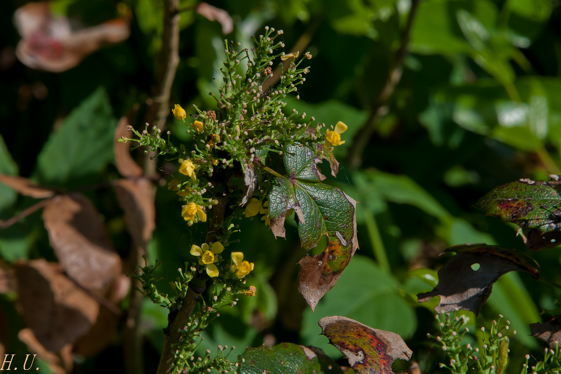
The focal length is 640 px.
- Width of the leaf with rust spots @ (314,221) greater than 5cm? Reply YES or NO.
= NO
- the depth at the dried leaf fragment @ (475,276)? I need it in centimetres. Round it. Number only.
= 22
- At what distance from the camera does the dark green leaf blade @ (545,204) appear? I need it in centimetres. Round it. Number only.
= 21
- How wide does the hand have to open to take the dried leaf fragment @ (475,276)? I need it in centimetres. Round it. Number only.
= 2
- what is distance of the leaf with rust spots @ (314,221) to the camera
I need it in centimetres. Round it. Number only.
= 19
